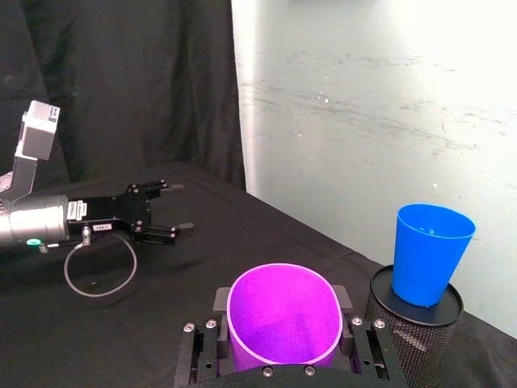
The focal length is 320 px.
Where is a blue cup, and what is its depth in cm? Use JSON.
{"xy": [433, 238], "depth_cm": 25.6}
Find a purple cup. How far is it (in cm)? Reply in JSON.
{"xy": [284, 310], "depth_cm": 16.7}
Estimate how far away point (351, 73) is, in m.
0.772
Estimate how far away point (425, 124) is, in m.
0.673
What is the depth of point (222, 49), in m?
0.937
